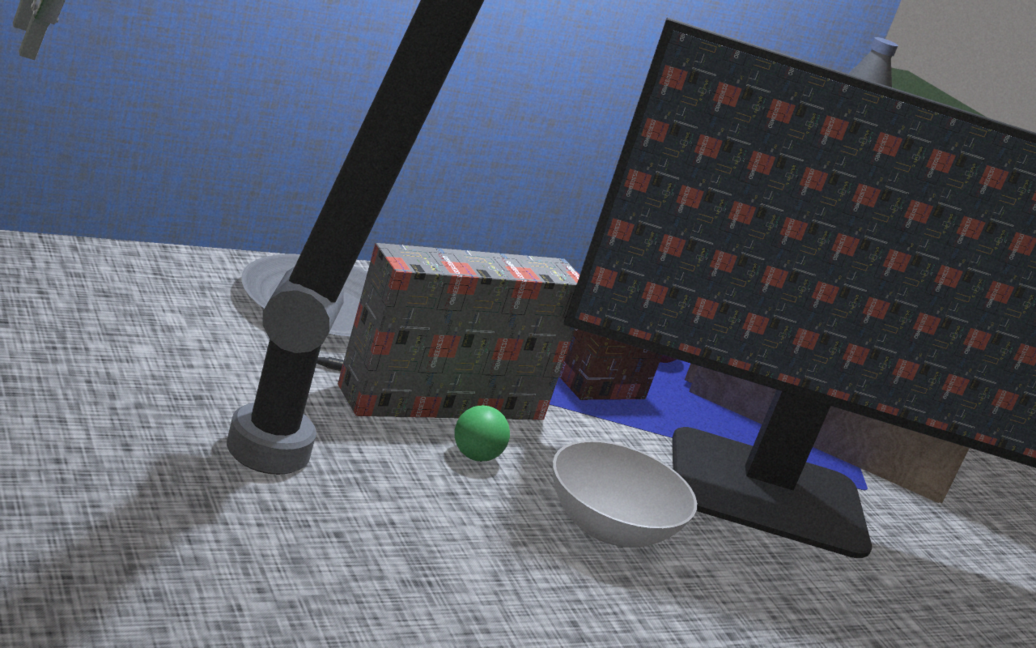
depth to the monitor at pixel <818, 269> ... 1.46 metres
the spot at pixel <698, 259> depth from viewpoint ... 1.46 metres
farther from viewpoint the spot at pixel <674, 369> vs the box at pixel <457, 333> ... The spot at pixel <674, 369>
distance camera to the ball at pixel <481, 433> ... 1.43 metres
